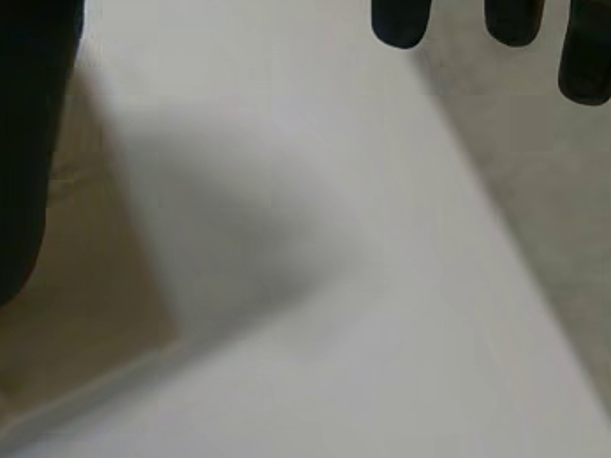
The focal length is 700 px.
[INFO] larger camera distance pixel (x=263, y=132) or pixel (x=481, y=41): pixel (x=481, y=41)
[INFO] depth margin pixel (x=393, y=81) over pixel (x=261, y=243) (cm): 23
[INFO] range pixel (x=581, y=333) to pixel (x=263, y=132) (cm): 36
